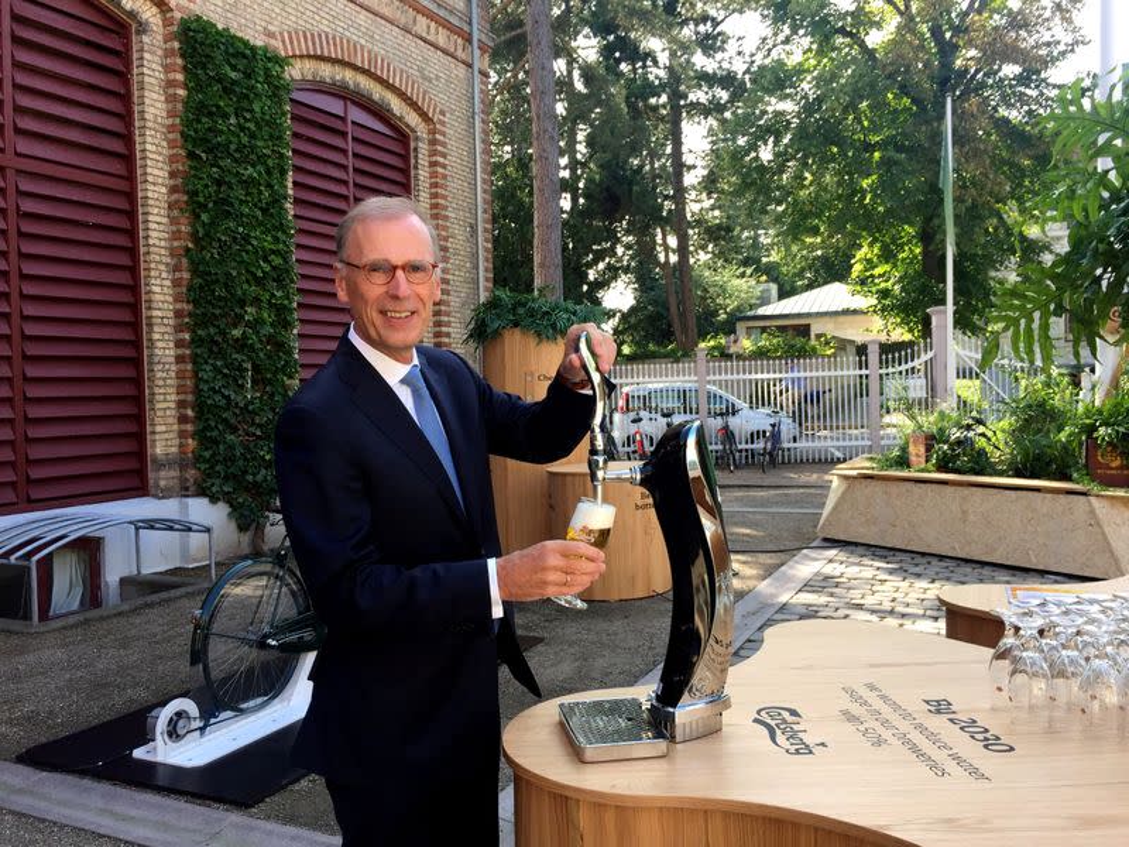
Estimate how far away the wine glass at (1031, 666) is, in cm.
205.3
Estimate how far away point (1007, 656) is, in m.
2.137
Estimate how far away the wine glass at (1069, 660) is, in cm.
202.3
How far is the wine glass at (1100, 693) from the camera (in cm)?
199.6
